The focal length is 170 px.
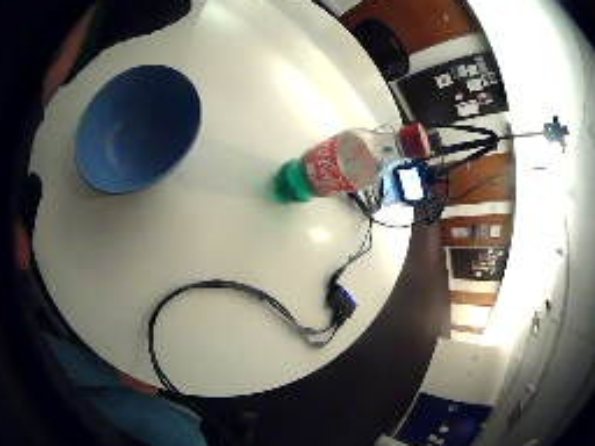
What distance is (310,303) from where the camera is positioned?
30.1 centimetres

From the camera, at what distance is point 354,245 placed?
15.00 inches

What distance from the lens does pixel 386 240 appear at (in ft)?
1.511

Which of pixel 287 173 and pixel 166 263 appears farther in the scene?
pixel 287 173

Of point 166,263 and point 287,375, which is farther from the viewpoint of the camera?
point 287,375

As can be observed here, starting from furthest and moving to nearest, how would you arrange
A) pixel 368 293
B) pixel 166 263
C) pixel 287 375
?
pixel 368 293, pixel 287 375, pixel 166 263

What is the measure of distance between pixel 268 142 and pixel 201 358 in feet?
1.133

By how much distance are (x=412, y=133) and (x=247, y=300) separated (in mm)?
300

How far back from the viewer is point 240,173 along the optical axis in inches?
9.71

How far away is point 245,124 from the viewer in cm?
25.4

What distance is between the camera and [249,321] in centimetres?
24.3

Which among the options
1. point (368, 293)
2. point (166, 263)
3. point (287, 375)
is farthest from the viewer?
point (368, 293)

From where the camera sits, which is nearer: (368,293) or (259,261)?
(259,261)

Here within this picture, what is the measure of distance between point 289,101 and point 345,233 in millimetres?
297

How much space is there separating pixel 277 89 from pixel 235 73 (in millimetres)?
88

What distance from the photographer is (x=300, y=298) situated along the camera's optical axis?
29.1 cm

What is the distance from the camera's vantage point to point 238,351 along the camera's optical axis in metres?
0.226

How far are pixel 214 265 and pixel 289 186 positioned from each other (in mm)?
155

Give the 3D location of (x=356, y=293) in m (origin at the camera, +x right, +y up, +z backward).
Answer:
(0.133, -0.165, -0.372)

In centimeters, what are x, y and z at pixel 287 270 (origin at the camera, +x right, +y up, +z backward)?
(-1.8, -7.7, -28.2)

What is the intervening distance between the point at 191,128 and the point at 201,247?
148mm

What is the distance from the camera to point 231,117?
9.67 inches

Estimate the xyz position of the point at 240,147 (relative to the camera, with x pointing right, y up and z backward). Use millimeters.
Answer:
(-88, 112, -248)
